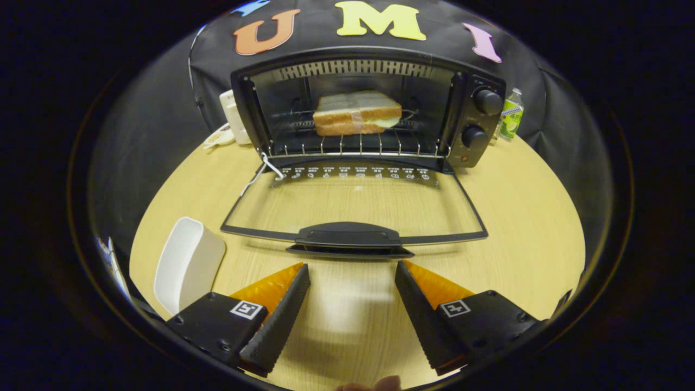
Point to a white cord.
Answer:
(269, 164)

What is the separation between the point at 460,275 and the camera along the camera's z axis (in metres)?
0.14

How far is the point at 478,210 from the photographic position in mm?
197

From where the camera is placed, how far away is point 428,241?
0.440 feet

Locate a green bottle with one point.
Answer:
(512, 119)

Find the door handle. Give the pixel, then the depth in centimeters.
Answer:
(347, 237), 14.2 centimeters

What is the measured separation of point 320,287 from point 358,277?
0.125 ft

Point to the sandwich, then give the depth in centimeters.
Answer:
[355, 113], 19.2 centimeters

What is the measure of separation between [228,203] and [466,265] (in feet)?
1.07

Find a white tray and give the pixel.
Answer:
[187,263]

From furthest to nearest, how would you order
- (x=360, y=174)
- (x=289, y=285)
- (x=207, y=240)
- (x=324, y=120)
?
1. (x=360, y=174)
2. (x=324, y=120)
3. (x=207, y=240)
4. (x=289, y=285)

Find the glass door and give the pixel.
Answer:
[355, 203]

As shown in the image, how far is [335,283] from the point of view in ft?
0.47

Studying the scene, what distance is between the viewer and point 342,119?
0.20 meters

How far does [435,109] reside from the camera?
19.8 centimetres

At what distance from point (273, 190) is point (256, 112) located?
0.13 metres

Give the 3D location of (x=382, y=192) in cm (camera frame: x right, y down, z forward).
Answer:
(3.8, -0.8, 22.3)

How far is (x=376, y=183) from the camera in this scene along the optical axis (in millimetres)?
238

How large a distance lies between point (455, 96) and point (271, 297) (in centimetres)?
27.9

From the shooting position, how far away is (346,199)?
0.21 metres

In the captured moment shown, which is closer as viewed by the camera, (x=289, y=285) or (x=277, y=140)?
(x=289, y=285)

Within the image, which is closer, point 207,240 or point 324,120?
point 207,240

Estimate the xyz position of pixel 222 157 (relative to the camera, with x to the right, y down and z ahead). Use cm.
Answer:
(-31.8, -11.3, 32.7)
